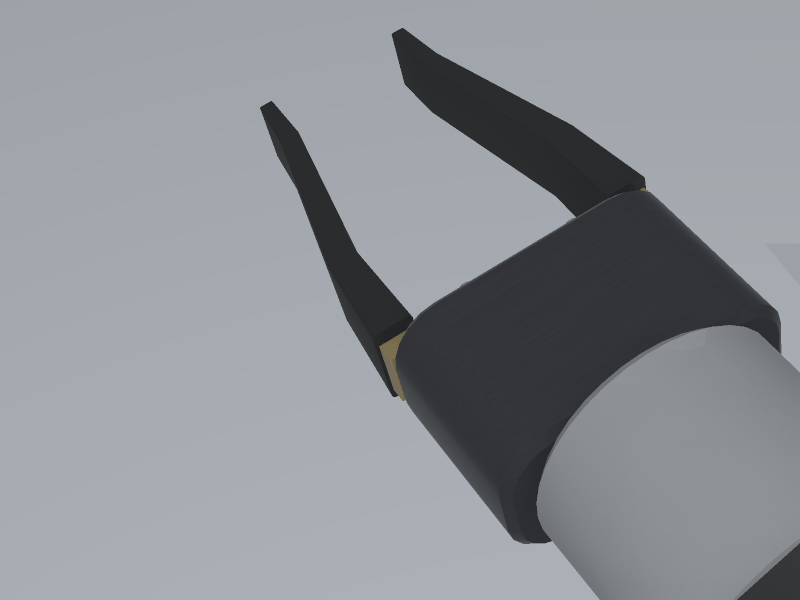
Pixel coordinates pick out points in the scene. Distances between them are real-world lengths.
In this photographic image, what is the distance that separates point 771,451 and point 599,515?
0.140 ft

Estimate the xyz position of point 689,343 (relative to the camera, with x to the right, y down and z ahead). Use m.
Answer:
(0.068, 0.010, 0.385)

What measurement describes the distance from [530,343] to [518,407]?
0.063ft

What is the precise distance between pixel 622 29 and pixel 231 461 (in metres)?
0.31

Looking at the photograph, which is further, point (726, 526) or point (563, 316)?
point (563, 316)

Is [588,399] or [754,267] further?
[754,267]

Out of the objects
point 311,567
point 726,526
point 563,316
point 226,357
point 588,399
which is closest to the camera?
point 726,526

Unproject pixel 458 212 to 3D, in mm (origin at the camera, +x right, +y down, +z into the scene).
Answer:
(27, -41, 767)

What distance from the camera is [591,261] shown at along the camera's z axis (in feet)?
1.38

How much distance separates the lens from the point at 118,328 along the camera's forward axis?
72.9cm

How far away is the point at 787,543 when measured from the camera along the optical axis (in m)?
0.35

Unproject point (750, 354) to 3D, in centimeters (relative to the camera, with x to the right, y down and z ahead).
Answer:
(8.3, 1.3, 38.6)

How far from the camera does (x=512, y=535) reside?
0.41 metres

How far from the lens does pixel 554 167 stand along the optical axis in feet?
1.55

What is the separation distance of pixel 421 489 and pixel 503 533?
0.04m

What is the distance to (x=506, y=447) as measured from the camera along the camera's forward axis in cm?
39.5

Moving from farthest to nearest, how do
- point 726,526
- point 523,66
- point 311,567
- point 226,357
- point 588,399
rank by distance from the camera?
point 523,66, point 226,357, point 311,567, point 588,399, point 726,526

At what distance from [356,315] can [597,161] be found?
8.1 centimetres

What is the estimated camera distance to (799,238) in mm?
761

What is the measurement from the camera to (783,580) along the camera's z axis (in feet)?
1.11

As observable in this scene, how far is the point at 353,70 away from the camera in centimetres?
81.6

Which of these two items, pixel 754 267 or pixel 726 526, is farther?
pixel 754 267

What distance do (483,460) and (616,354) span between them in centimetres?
4.2
